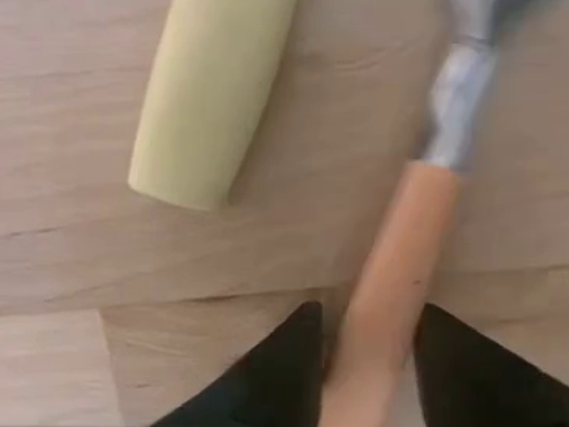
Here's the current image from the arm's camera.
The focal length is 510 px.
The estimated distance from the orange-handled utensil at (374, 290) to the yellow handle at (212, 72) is 49 mm.
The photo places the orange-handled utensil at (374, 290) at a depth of 93 mm.
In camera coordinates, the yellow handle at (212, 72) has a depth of 89 mm.
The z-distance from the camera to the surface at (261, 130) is 98 mm.
